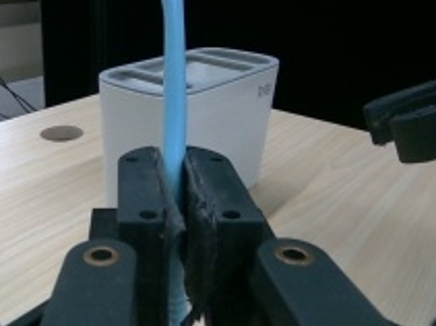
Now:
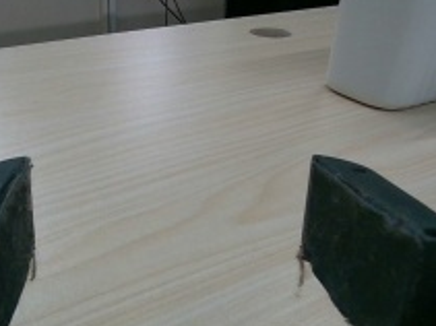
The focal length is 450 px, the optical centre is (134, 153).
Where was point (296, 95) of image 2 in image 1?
[74, 233]
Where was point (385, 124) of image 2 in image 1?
hidden
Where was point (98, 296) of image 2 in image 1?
out of view
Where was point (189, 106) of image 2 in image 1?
out of view
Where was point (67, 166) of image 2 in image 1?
out of view
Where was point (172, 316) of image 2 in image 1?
out of view
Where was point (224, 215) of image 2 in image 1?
out of view
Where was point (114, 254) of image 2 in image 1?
out of view
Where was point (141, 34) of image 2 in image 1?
out of view
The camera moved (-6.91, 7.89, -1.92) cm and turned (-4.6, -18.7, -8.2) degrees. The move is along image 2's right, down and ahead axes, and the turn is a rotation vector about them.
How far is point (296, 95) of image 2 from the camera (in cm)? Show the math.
Same point in image 1: (74, 233)
Lens distortion: small
With the camera's turn undone = (74, 233) rotated by (4.6, 18.7, 8.2) degrees = (213, 198)
Disparity in y = 198 - 95 = 103 px
Pixels from centre = 198 - 153 = 45 px
Depth = (focal length * move down - pixels from centre * move ahead) / disparity = (450 * 7.89 - 45 * (-1.92)) / 103 = (3550.5 - (-86.4)) / 103 = 3636.9 / 103 = 35.3 cm
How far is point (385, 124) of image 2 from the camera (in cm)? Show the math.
Same point in image 1: hidden, so can't triangulate
Depth ~ 31.0 cm
